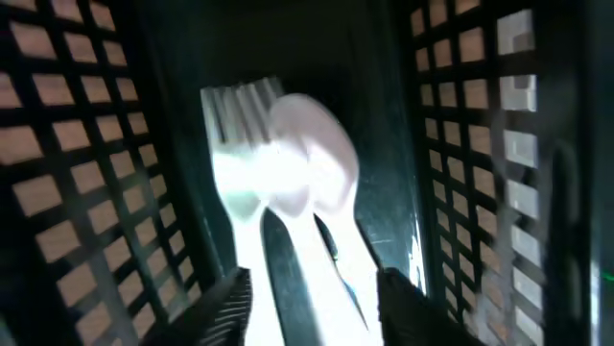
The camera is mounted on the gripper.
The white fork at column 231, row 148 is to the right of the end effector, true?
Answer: Nope.
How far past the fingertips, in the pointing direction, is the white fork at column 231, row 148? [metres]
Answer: Approx. 0.043 meters.
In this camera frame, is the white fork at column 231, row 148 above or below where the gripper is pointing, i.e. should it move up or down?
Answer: Up.
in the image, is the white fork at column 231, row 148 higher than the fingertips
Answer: Yep.
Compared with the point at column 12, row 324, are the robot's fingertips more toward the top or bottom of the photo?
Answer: Top.
